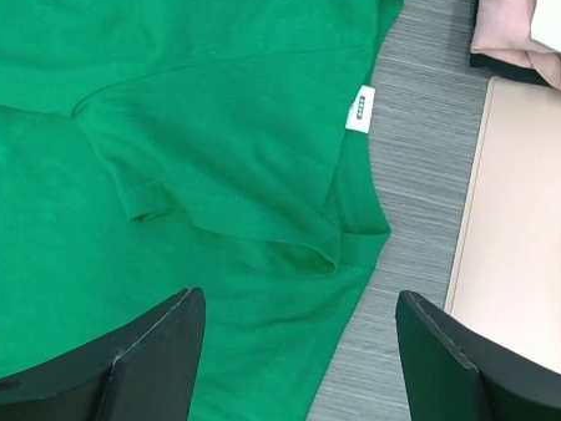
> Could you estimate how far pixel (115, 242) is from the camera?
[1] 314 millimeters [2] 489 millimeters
1
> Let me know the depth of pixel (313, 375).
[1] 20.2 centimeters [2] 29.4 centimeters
2
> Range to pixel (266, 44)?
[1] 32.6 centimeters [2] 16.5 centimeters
1
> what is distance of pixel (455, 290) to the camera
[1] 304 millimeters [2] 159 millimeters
1
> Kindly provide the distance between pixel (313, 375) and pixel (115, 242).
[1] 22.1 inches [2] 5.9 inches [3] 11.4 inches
2
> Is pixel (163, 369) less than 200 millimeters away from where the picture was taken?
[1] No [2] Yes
2
